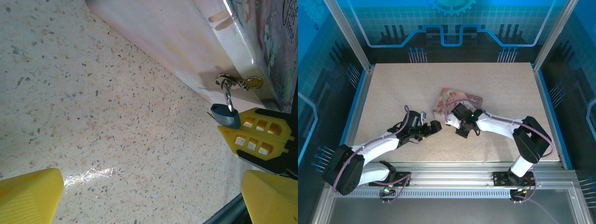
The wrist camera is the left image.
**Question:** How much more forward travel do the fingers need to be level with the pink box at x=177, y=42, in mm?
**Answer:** About 68 millimeters.

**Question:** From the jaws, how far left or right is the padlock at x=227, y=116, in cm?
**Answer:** My estimate is 7 centimeters to the right.

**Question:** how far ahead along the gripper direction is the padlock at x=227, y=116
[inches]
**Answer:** I'd say 3 inches.

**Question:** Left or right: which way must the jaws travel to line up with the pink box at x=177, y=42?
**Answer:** Pretty sure it's right.

